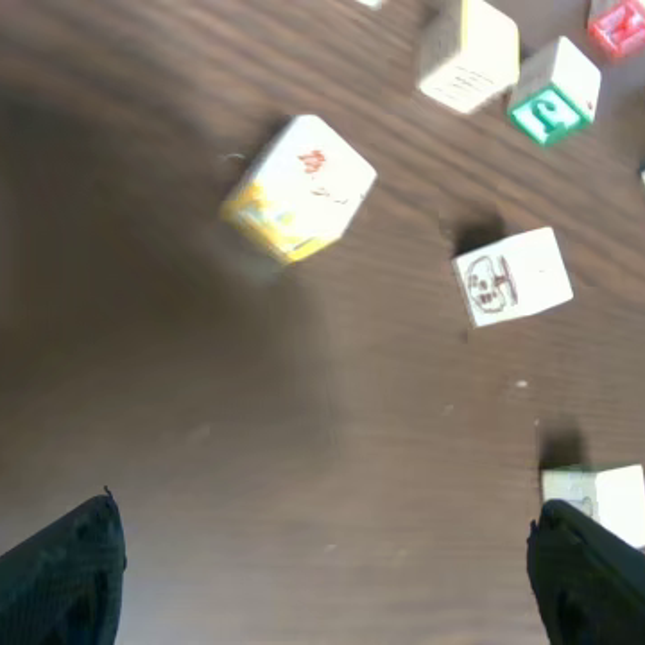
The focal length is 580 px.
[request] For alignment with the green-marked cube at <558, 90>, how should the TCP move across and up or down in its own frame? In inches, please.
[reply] 4.2 in right, 2.0 in up.
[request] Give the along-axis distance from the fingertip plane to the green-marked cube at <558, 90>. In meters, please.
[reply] 0.217 m.
